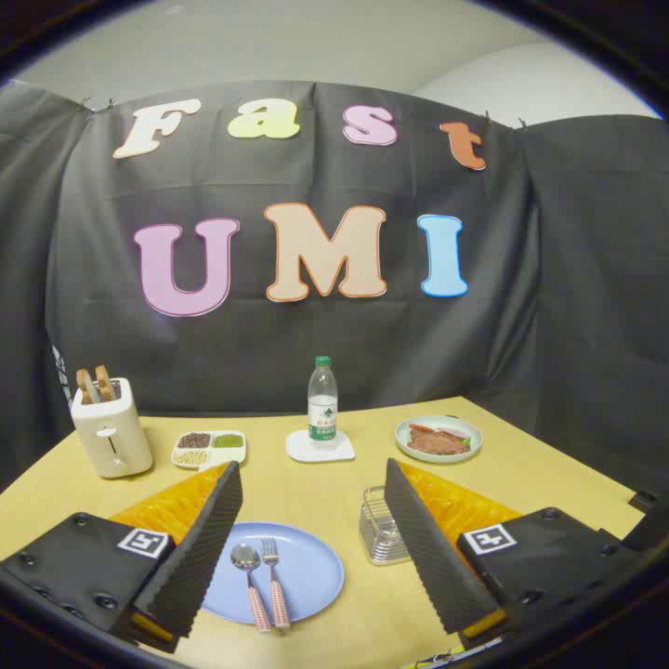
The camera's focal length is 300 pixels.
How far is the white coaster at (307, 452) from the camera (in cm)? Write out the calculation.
Actual size ≈ 14.2 cm
Opposite edges: (286, 445), (351, 445)
Apparent size = 351 - 286 = 65 px
Distance = focal length · actual size / apparent size = 300 · 14.2 / 65 = 65.5 cm
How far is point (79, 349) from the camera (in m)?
0.721
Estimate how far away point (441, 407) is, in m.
0.833
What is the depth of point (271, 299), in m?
0.799
